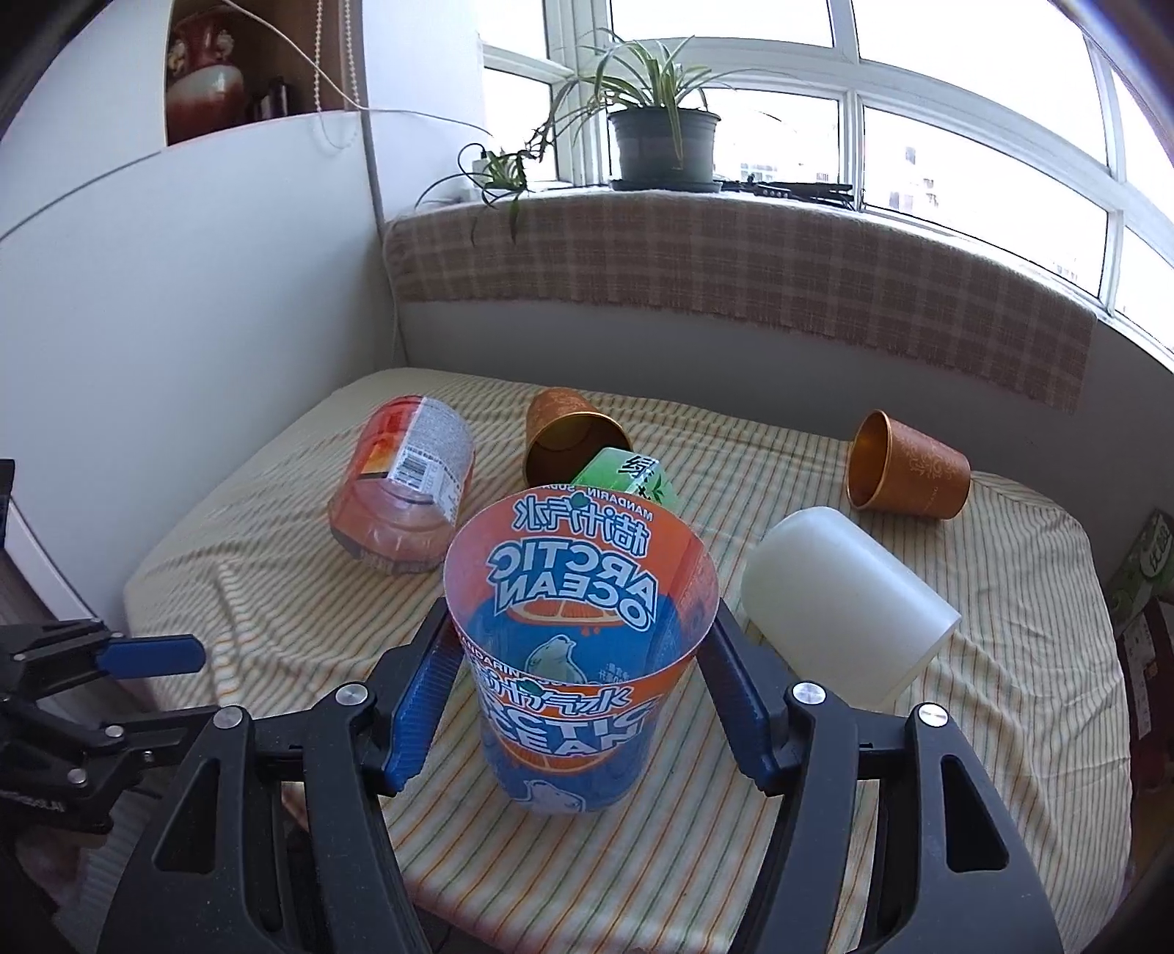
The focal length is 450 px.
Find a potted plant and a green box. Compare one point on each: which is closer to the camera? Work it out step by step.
Potted plant: pixel (646, 111), depth ≈ 39.8 cm
Green box: pixel (625, 472), depth ≈ 24.5 cm
Compare the depths: 24.5 < 39.8
Closer: green box
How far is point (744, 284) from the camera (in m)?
0.41
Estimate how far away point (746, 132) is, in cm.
82.6
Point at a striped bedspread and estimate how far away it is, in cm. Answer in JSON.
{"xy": [658, 872], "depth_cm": 13.0}
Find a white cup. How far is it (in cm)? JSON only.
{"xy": [850, 617], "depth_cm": 15.0}
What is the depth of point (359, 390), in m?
0.51
